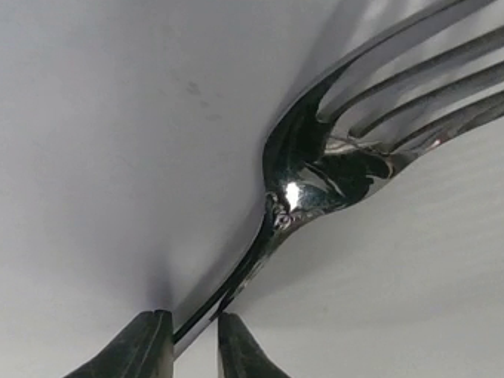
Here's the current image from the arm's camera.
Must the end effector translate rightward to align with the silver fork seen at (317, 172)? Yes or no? yes
